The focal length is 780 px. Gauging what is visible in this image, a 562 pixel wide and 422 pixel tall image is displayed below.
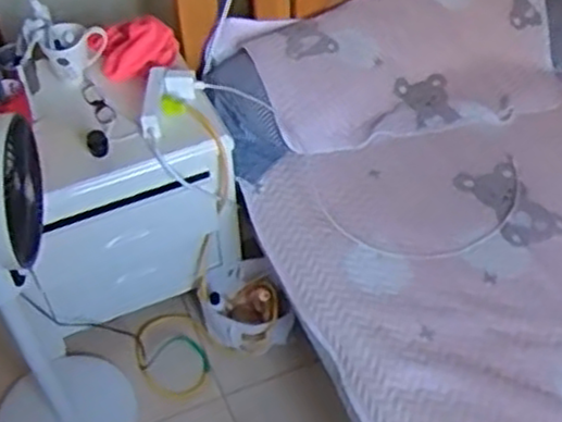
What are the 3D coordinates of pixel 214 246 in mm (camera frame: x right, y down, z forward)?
(-137, 73, 1601)

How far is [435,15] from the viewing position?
164.9 cm

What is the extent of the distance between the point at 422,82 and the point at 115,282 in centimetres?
75.2

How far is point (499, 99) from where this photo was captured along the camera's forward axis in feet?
5.205

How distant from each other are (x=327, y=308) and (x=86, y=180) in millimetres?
483

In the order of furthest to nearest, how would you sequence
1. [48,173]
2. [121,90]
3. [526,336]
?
[121,90], [48,173], [526,336]

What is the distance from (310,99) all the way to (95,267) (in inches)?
21.18

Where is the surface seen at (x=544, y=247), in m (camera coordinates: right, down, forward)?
(0.462, 0.064, 1.376)

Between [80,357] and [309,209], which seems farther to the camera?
[80,357]

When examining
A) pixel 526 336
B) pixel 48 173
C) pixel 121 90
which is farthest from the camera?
pixel 121 90

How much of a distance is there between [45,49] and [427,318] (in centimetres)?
86.9

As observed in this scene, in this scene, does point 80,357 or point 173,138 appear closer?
point 173,138

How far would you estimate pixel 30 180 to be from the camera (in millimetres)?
1151

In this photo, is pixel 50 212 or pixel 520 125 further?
pixel 520 125

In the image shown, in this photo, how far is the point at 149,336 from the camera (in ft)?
5.605

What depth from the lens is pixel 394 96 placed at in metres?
1.595

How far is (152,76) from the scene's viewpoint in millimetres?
1460

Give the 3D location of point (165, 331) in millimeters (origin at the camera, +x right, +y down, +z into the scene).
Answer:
(-254, 265, 1708)

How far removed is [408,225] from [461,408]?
0.354 m

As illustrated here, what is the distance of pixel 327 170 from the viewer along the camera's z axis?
147.1cm

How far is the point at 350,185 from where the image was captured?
1.452 meters

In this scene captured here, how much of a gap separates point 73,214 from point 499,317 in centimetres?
76.6

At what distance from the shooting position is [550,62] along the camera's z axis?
1613 millimetres
